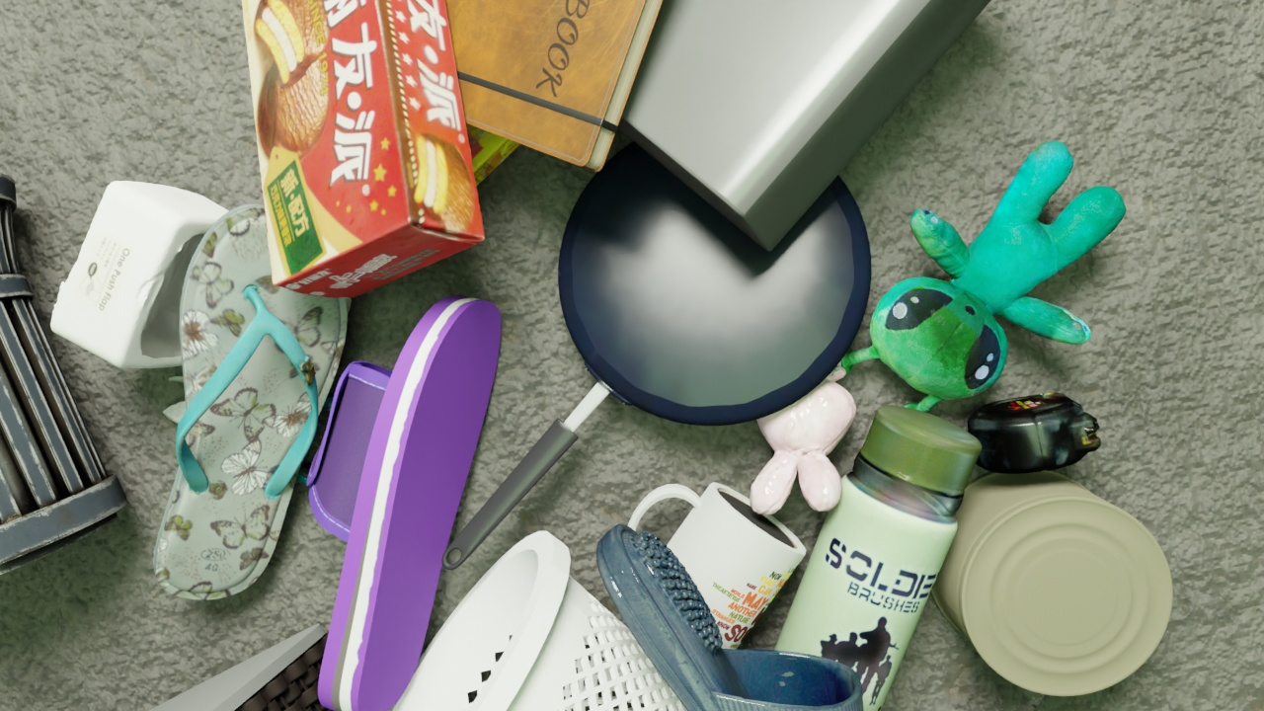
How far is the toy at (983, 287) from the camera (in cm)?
56.8
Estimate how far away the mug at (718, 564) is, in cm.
58.7
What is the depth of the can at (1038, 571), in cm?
57.6
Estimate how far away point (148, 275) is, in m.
0.529
